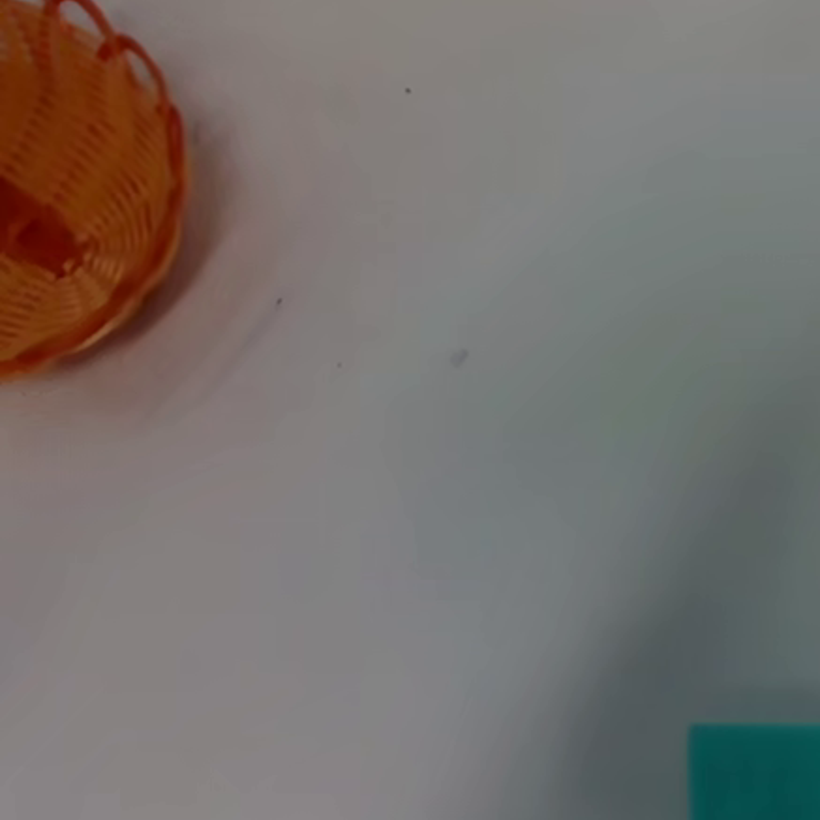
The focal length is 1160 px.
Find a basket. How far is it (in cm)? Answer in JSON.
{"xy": [94, 158], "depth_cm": 30.2}
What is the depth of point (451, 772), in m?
0.294
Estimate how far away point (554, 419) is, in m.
0.312
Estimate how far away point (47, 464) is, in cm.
31.4
